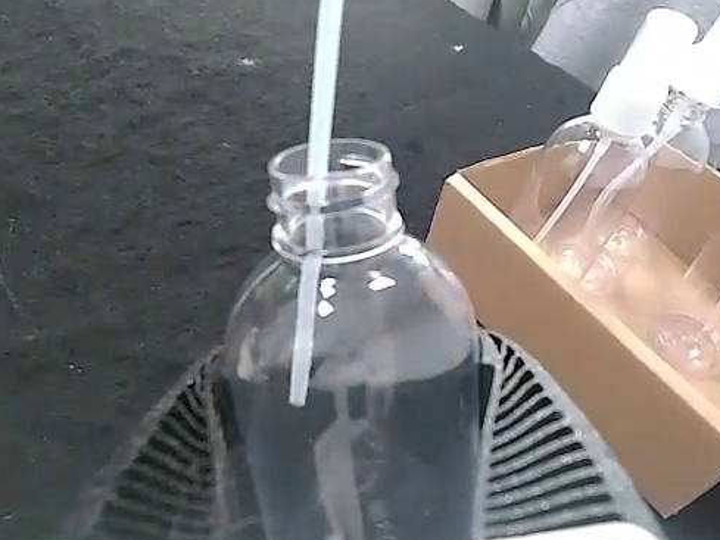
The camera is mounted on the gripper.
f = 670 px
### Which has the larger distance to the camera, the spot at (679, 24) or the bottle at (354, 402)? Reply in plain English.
Between the spot at (679, 24) and the bottle at (354, 402), the greater distance from the camera belongs to the spot at (679, 24).

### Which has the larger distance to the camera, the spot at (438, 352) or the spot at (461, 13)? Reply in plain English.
Between the spot at (438, 352) and the spot at (461, 13), the greater distance from the camera belongs to the spot at (461, 13).

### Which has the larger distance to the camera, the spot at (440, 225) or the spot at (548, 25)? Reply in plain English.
Between the spot at (440, 225) and the spot at (548, 25), the greater distance from the camera belongs to the spot at (548, 25).

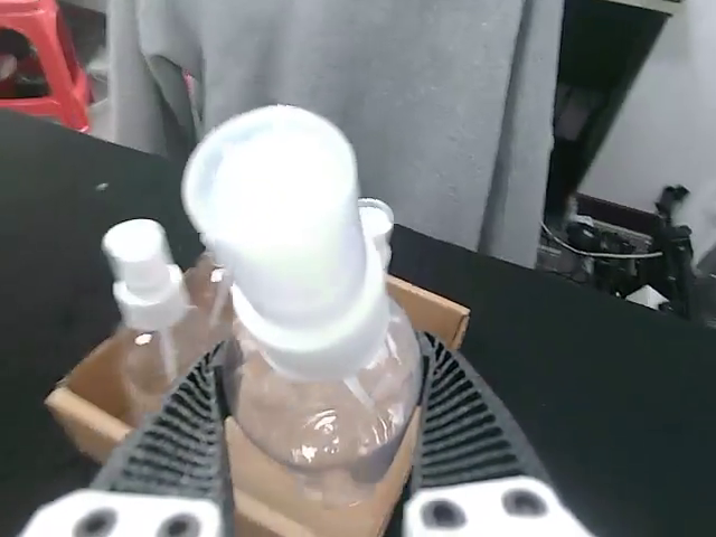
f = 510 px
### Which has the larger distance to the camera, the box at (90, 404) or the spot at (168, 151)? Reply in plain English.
Between the box at (90, 404) and the spot at (168, 151), the greater distance from the camera belongs to the spot at (168, 151).

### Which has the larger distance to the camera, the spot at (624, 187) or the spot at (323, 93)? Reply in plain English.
Between the spot at (624, 187) and the spot at (323, 93), the greater distance from the camera belongs to the spot at (624, 187).

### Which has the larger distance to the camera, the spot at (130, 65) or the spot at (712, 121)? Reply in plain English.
Between the spot at (130, 65) and the spot at (712, 121), the greater distance from the camera belongs to the spot at (712, 121).

